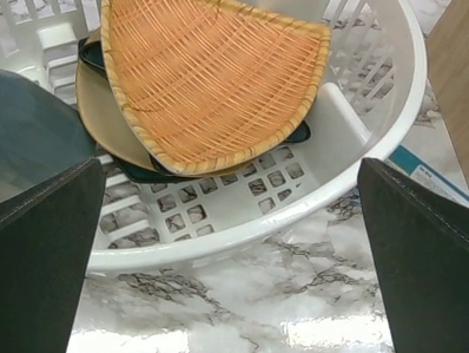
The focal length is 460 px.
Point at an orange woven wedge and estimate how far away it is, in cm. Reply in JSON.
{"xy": [215, 76], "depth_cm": 44.7}
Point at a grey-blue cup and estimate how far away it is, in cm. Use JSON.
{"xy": [5, 126], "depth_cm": 32.6}
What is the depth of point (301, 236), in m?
0.446
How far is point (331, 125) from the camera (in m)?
0.419
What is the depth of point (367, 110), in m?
0.538
